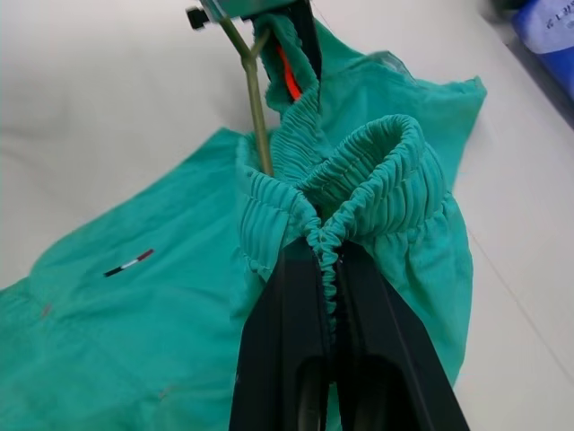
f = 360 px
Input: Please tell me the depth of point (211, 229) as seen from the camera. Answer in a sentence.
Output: The depth of point (211, 229) is 0.247 meters.
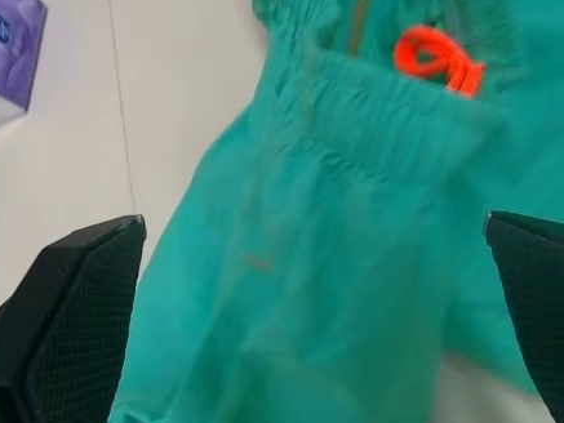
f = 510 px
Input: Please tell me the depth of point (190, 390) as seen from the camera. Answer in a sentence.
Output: The depth of point (190, 390) is 0.166 meters.
